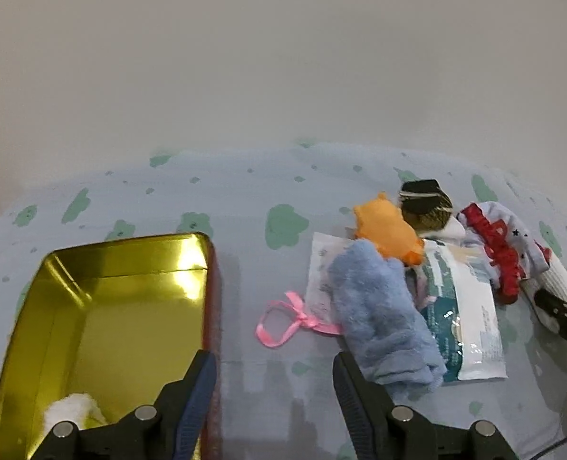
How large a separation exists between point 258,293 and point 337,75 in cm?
28.4

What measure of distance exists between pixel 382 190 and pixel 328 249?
4.93 inches

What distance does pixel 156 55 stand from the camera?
1.002ft

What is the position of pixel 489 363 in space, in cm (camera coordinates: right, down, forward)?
(16.6, 9.7, 17.1)

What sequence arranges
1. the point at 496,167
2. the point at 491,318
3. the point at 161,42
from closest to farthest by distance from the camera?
the point at 491,318, the point at 161,42, the point at 496,167

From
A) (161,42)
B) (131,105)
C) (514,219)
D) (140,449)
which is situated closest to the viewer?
(140,449)

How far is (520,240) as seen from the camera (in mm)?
217

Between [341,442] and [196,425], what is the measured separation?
0.130m

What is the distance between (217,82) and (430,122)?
0.293m

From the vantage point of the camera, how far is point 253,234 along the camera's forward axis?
0.960 feet

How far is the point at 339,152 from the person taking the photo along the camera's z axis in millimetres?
389

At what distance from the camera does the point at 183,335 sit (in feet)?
0.700

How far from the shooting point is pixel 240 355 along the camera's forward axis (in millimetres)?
202

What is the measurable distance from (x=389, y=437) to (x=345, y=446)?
0.124m

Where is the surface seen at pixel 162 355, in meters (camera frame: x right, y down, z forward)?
(-0.096, 0.097, 0.201)

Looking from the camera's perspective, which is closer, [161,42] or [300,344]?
[300,344]

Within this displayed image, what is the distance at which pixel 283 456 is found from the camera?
0.148 m

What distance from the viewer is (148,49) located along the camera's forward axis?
0.297 meters

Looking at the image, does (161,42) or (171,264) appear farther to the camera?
(161,42)

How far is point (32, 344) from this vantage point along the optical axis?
169 millimetres

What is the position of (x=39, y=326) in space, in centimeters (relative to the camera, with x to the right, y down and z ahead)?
(-22.1, 7.7, 18.4)

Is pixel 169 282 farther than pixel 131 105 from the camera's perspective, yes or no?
No

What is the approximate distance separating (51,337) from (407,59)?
0.505 meters
